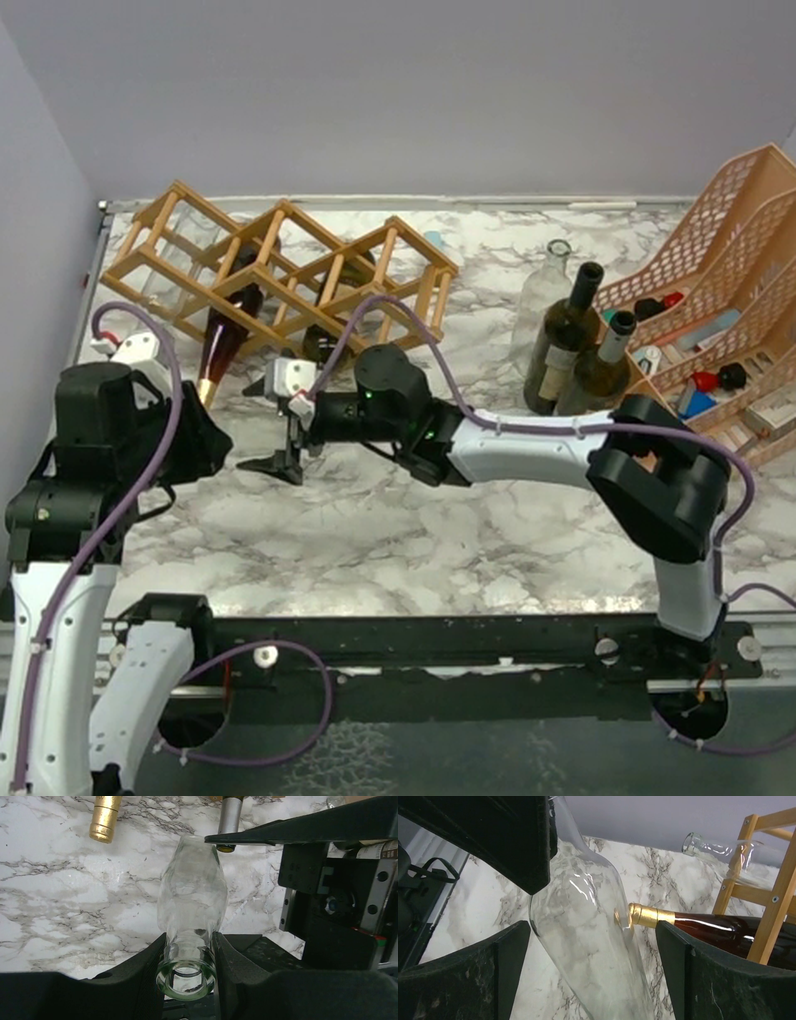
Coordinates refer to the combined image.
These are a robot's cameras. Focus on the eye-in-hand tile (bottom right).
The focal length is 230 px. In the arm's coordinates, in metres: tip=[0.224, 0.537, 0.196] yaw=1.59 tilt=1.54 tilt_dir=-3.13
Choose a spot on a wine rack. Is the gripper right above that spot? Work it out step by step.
Wine rack: at (787, 874)
Where the gripper would land: (563, 995)
Offset right in the image: about 0.206 m
Offset up in the image: about 0.086 m
Image right, in the arm's axes = (cos(yaw), sin(yaw)) = (cos(1.59), sin(1.59)) = (-0.019, 1.000)
Image up, in the arm's axes = (-sin(yaw), cos(yaw)) = (-1.000, -0.019)
Move = offset right * image right + offset up * image up = 0.206 * (-0.019, 1.000) + 0.086 * (-1.000, -0.019) = (-0.090, 0.204) m
Target = tip + move = (0.224, 0.537) + (-0.090, 0.204) = (0.134, 0.741) m
Distance to move = sqrt((-0.090)^2 + 0.204^2) = 0.223 m
Lined up (within 0.02 m)? 0.223 >= 0.02, so no
